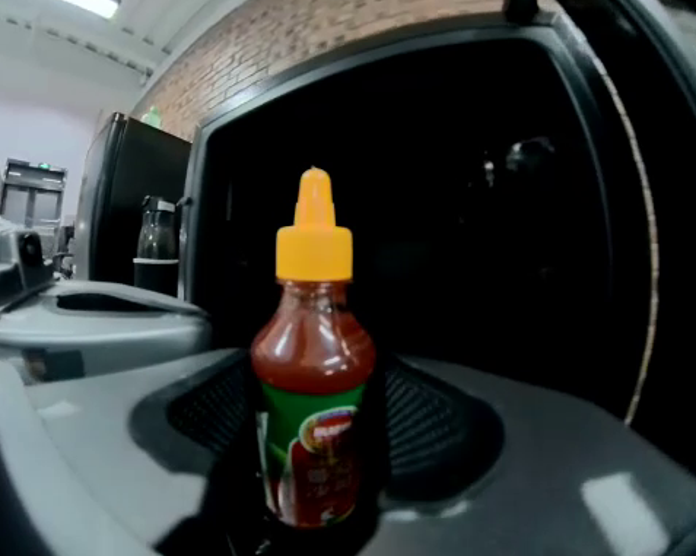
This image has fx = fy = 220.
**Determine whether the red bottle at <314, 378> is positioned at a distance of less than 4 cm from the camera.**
No

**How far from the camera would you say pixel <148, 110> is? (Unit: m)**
1.072 m

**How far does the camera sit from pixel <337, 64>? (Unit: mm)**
122 mm

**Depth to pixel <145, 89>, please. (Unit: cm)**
115.9 cm

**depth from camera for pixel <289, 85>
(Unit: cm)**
14.0 cm

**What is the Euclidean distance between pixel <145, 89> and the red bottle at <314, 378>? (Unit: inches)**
118.1 in

